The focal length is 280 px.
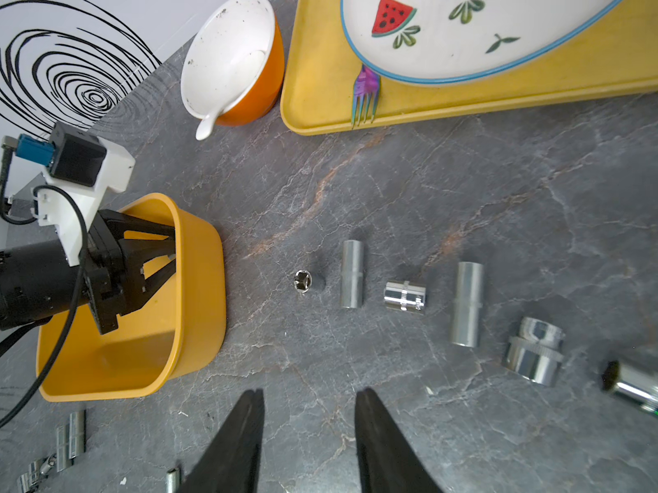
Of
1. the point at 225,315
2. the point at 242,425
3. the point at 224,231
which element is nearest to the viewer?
the point at 242,425

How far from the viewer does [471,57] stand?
200 millimetres

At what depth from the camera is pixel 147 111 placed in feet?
1.310

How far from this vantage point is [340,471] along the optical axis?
0.201 meters

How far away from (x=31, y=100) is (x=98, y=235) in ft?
1.476

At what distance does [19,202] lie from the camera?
1.875ft

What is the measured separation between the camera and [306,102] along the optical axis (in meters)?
0.267

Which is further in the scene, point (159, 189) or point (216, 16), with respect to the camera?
point (159, 189)

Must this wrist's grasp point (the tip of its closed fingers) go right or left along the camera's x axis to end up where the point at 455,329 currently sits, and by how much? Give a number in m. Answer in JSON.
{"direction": "right", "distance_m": 0.084}

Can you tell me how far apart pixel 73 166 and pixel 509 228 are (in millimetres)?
293

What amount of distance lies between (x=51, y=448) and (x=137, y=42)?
0.567 m

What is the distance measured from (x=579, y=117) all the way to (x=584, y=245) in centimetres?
7.4

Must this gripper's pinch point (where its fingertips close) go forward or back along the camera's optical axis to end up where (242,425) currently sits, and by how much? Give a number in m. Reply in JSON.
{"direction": "back", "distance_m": 0.022}

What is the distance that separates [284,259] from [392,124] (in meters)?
0.138

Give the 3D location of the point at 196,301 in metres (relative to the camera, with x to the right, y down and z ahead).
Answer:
(-0.111, 0.043, 0.222)

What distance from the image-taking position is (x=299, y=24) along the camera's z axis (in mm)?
281

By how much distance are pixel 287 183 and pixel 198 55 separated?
0.528ft

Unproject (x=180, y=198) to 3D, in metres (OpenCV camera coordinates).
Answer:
(-0.185, -0.055, 0.330)

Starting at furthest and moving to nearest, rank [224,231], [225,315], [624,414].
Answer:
[224,231] > [225,315] > [624,414]

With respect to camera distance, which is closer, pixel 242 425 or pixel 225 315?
pixel 242 425

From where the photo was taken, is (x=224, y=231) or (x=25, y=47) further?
(x=25, y=47)

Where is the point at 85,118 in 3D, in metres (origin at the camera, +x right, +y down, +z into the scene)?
(-0.464, -0.227, 0.489)

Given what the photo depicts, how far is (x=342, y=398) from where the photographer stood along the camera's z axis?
20.9 cm

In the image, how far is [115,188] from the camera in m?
0.201

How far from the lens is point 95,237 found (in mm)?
215

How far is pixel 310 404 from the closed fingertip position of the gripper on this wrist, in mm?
140

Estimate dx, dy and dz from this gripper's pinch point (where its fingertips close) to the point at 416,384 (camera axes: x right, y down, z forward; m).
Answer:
(0.065, 0.036, 0.096)
